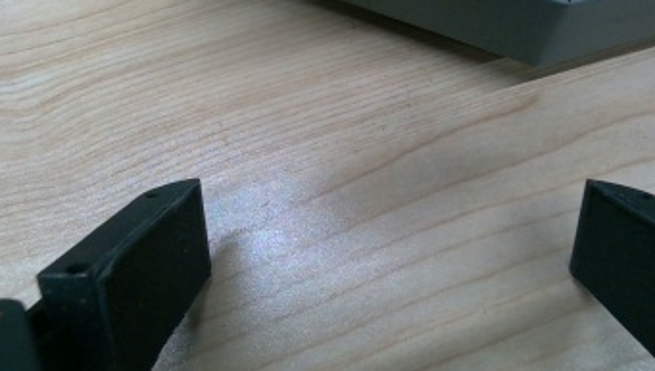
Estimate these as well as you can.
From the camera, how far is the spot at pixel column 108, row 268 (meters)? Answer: It's about 0.066 m away.
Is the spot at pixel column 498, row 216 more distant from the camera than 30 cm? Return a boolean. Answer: false
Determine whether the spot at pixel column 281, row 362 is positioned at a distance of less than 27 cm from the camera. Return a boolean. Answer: true
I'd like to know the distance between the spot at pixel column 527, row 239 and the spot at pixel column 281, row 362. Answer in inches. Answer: That's roughly 3.4 in.
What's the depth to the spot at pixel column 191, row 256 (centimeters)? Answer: Its depth is about 9.2 cm.
